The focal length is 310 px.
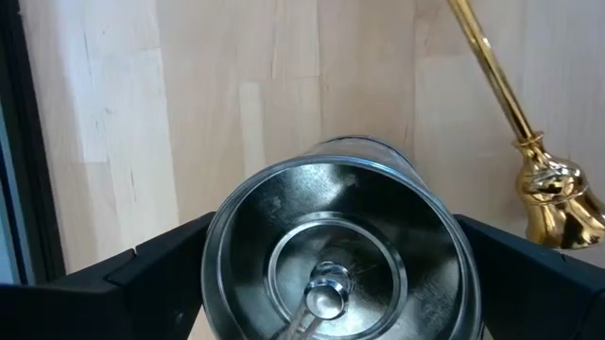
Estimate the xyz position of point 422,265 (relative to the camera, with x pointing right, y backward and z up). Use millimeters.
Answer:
(31, -81, -25)

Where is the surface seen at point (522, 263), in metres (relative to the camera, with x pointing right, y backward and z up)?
(0.053, -0.073, -0.022)

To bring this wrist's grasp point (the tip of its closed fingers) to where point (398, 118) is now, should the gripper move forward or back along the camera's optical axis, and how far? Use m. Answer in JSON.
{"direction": "forward", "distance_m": 0.042}

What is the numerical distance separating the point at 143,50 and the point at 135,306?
16.5 cm

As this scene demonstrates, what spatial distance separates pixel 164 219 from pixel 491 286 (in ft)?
0.583

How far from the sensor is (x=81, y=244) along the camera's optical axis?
21.1cm

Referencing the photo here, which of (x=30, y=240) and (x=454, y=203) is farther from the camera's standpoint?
(x=30, y=240)

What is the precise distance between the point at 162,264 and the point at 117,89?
160 mm

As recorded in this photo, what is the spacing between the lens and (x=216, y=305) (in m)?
0.090

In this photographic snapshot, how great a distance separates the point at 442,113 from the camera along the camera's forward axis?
0.147m

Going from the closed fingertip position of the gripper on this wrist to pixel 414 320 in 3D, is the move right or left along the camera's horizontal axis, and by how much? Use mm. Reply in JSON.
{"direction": "right", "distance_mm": 20}

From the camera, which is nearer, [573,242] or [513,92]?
[573,242]

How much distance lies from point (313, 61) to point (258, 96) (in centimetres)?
3.5

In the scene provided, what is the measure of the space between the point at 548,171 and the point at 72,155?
0.870 feet

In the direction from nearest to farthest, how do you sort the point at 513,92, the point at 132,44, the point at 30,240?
1. the point at 513,92
2. the point at 132,44
3. the point at 30,240

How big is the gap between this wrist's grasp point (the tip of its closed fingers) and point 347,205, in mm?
29

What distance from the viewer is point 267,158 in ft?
0.559

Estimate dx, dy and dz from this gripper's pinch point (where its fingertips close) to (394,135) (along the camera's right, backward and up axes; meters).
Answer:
(0.035, -0.044, 0.038)

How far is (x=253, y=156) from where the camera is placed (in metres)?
0.172

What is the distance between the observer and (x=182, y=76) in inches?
6.91

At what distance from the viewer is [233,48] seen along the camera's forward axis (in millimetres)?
166

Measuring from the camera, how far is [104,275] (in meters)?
0.062

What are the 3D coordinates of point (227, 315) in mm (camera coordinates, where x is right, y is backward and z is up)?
(-23, -91, -43)

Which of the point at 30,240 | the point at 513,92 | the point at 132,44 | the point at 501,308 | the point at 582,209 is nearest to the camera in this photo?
the point at 501,308

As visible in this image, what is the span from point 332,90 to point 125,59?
0.419ft

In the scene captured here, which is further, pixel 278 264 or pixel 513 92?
pixel 513 92

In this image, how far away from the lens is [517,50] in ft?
0.447
